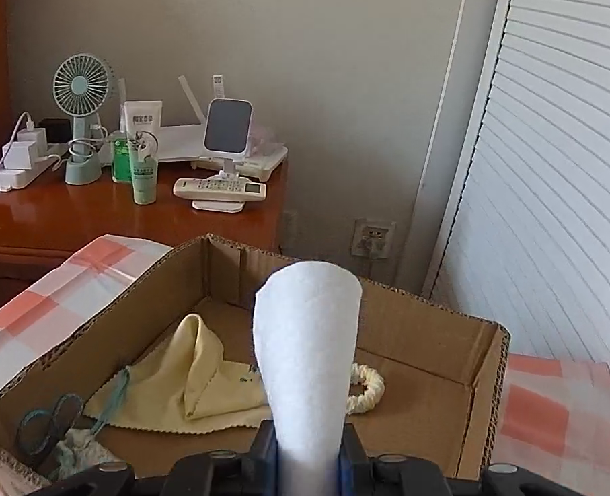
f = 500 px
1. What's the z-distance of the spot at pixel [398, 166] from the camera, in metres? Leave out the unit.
0.989
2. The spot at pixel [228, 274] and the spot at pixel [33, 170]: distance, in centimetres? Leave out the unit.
54.5
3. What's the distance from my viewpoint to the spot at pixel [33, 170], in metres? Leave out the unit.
0.754
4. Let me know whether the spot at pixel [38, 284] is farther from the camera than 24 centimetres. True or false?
True.
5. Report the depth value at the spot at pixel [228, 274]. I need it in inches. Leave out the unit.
16.2
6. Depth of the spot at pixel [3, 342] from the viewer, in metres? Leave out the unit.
0.364
